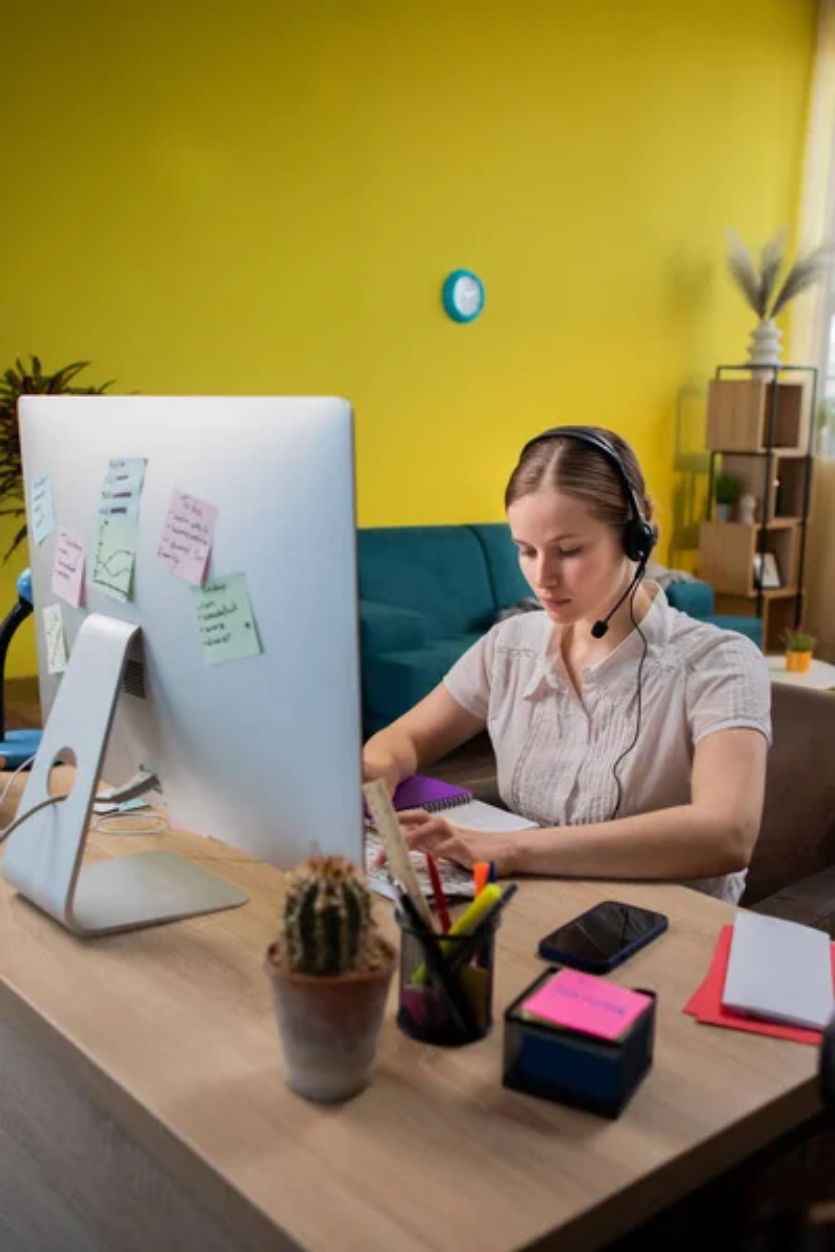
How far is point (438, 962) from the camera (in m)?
0.939
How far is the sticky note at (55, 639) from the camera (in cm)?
135.0
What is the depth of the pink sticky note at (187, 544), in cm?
108.9
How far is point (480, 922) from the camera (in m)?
0.929
